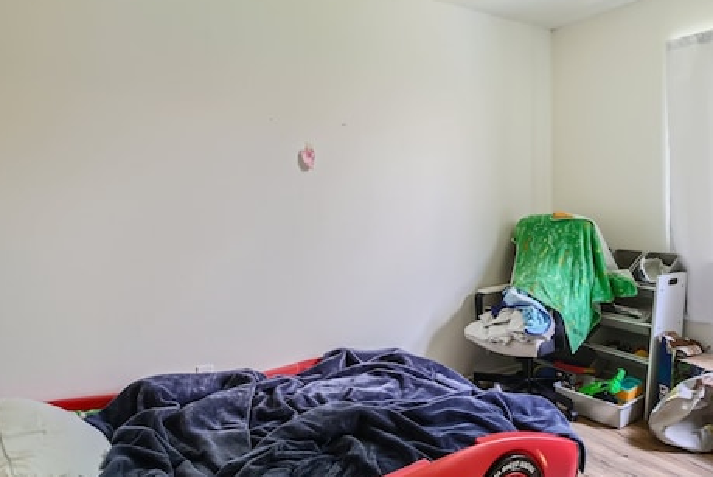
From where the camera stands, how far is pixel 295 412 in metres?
2.01

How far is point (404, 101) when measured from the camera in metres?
3.07

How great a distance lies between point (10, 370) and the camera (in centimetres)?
225

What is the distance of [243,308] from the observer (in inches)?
106

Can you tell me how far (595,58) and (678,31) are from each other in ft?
1.90

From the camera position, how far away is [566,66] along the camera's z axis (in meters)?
3.57

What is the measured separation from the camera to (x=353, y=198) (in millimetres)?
2939

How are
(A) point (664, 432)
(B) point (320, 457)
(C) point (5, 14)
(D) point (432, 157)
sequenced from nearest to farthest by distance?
1. (B) point (320, 457)
2. (C) point (5, 14)
3. (A) point (664, 432)
4. (D) point (432, 157)

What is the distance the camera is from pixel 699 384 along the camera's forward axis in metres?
2.45

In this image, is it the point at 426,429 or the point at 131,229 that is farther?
the point at 131,229

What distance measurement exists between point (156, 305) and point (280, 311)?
60 cm

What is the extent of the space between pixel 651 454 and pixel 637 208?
148 centimetres

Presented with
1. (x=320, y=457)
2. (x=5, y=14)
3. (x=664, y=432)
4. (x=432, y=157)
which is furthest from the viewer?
(x=432, y=157)

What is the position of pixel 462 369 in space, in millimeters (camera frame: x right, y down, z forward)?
(709, 862, 3410)

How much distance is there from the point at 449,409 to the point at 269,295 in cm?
121

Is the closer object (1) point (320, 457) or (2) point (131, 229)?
(1) point (320, 457)

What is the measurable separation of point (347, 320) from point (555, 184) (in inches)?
75.9

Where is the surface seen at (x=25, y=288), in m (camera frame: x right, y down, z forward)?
(-1.34, 0.20, 2.26)

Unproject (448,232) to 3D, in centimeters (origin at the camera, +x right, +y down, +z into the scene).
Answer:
(60, -4, 330)

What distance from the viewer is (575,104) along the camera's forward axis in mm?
3518

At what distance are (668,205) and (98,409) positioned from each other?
316 centimetres

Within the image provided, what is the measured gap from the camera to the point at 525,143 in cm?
359

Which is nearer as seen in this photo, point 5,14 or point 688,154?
point 5,14
